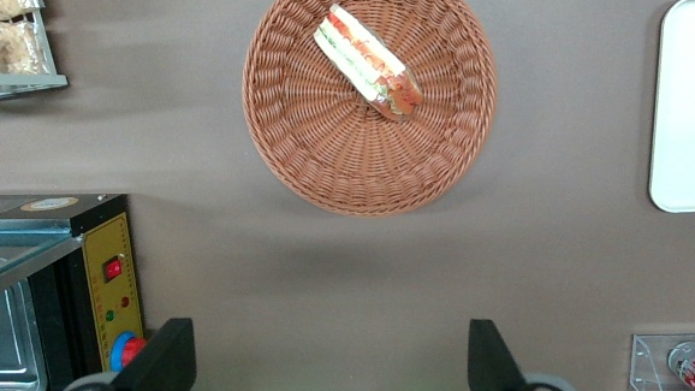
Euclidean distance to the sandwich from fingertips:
35.2 cm
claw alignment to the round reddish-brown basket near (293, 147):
Left by 8.2 cm / up by 1.8 cm
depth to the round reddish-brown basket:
59.1 cm
